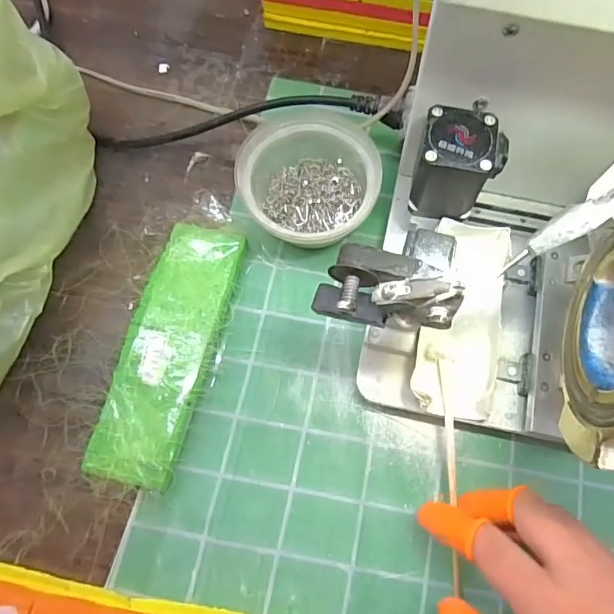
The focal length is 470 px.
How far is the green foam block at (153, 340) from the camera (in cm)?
32.4
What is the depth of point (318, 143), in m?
0.32
